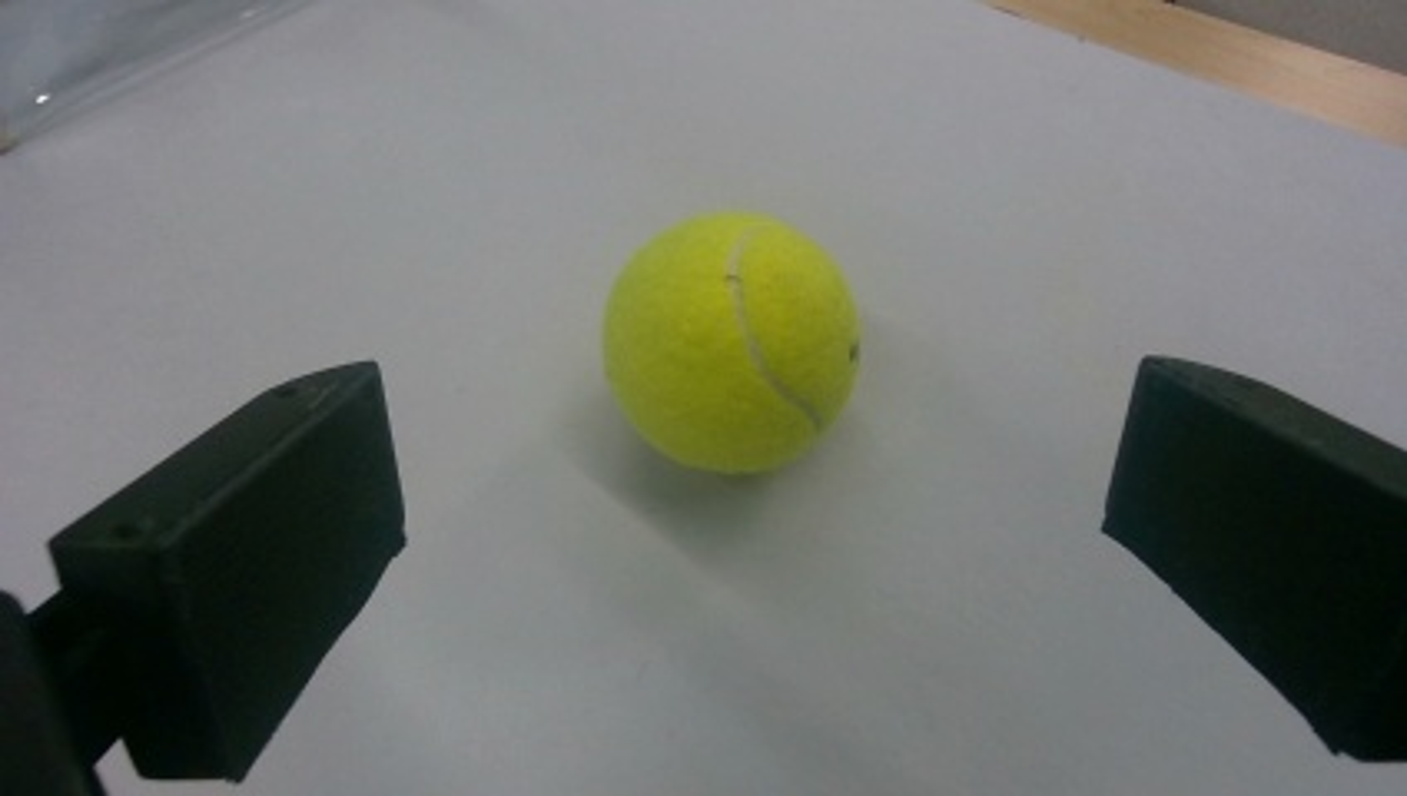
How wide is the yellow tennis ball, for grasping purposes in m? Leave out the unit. 0.060
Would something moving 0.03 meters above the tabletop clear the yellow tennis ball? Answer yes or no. no
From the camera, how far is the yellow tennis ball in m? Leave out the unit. 0.156
